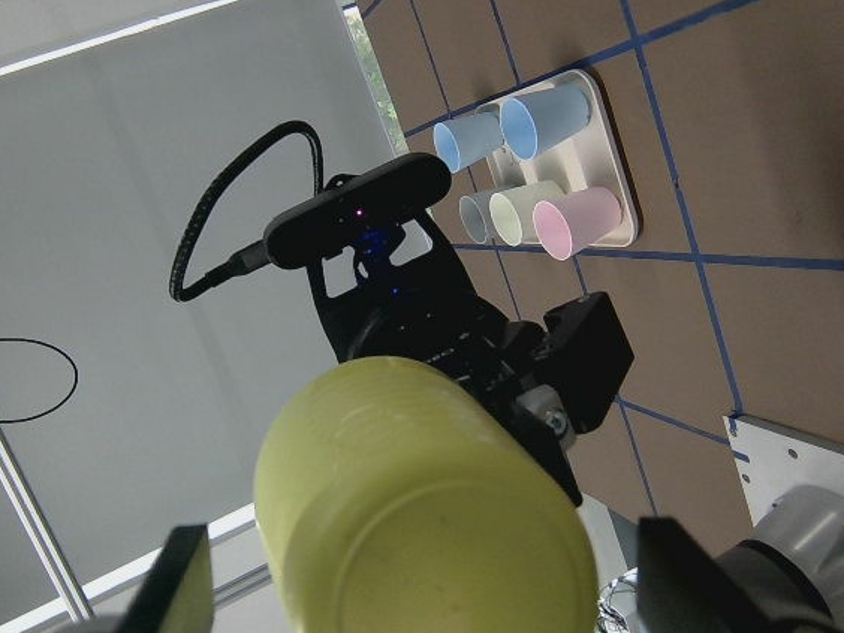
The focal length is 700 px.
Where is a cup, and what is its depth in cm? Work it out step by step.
Location: (539, 120)
Endpoints: (505, 137), (582, 94)
Size in pixels = √((582 − 505)² + (137 − 94)²) = 88 px
Actual size ≈ 10.0 cm
Depth = focal length × actual size / size in pixels = 700 × 10.0 / 88 = 79.5 cm
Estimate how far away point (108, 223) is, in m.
1.937
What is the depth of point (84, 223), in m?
1.920
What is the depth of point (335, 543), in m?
0.154
